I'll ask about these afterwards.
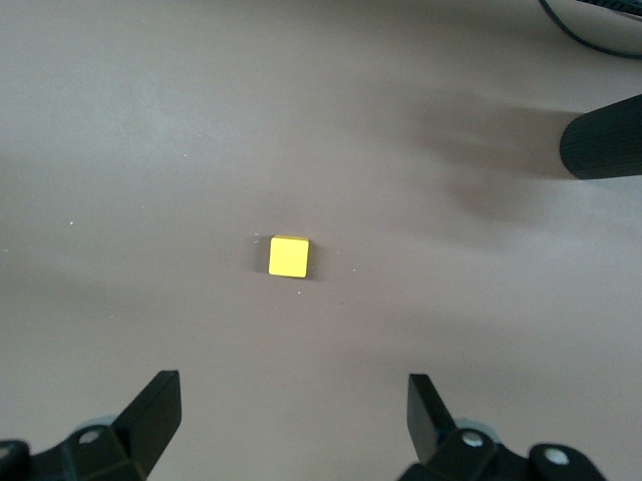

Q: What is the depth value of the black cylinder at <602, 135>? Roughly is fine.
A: 46 cm
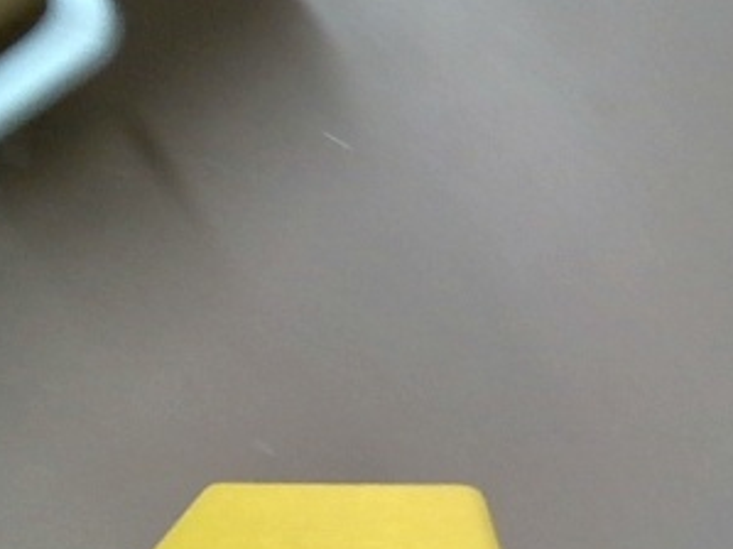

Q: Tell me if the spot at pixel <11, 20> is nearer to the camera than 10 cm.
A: no
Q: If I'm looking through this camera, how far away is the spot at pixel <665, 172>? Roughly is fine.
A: 43 cm
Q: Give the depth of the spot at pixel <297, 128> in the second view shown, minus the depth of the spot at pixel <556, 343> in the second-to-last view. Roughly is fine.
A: -15 cm
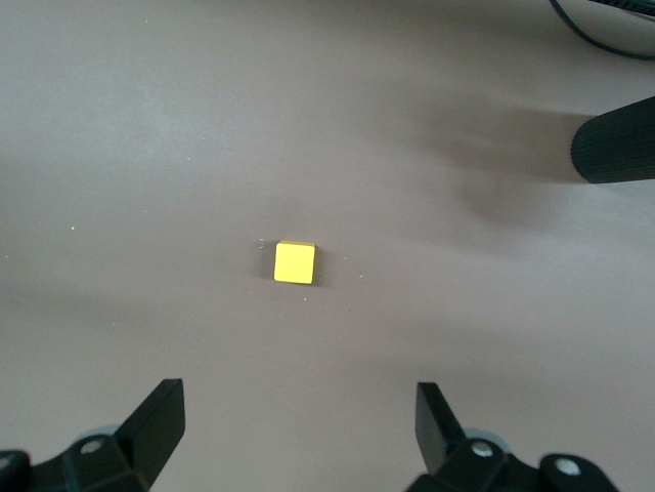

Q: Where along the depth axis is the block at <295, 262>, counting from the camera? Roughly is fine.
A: 52 cm
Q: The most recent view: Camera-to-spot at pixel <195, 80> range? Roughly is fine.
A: 54 cm
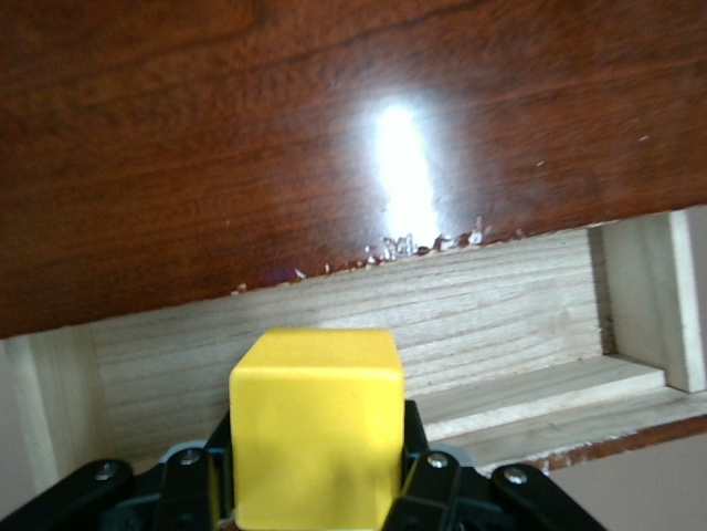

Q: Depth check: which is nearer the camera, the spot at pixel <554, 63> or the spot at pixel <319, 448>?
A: the spot at pixel <319, 448>
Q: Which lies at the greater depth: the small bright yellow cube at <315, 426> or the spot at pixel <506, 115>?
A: the spot at pixel <506, 115>
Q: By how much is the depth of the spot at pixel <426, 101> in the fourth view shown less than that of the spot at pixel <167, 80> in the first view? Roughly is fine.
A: 38 cm
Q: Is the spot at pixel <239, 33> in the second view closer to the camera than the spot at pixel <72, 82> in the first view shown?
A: yes
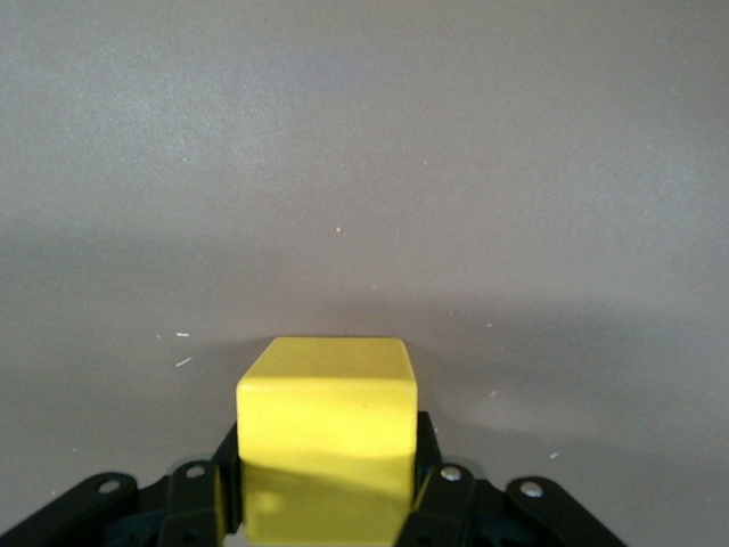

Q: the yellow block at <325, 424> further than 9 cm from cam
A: yes
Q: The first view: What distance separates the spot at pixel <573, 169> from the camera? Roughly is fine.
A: 55 cm
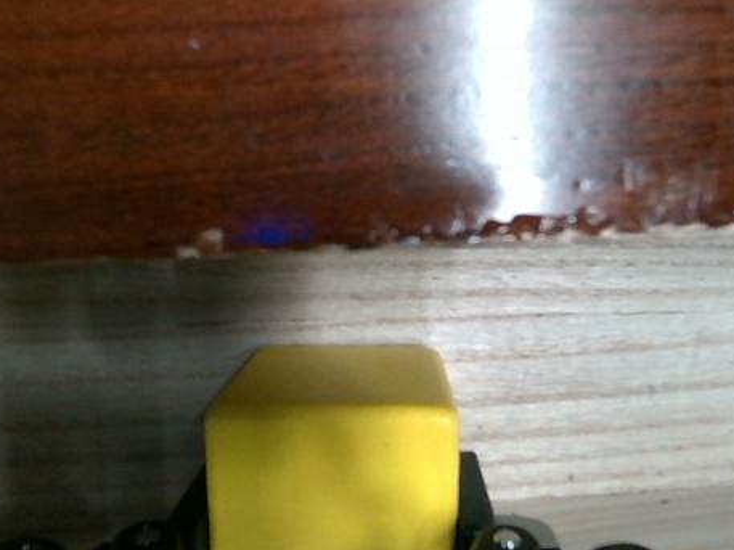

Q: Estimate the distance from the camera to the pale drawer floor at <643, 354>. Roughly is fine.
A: 18 cm
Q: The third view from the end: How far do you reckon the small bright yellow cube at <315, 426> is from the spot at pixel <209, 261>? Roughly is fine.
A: 7 cm
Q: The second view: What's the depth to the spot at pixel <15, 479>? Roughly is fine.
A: 45 cm
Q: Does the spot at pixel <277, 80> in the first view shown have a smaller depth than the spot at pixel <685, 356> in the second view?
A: no
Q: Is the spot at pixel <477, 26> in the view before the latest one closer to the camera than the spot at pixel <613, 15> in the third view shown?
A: yes
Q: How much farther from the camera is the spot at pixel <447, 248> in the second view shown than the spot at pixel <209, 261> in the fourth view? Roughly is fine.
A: 28 cm
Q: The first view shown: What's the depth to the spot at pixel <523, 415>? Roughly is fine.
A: 60 cm
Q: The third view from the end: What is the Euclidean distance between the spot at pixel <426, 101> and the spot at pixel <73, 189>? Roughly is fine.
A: 13 cm
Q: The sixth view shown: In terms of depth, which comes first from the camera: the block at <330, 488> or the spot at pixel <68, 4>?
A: the spot at pixel <68, 4>
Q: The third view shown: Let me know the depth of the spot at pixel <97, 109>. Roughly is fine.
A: 54 cm
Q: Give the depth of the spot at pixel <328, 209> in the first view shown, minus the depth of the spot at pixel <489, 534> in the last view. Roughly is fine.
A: 45 cm
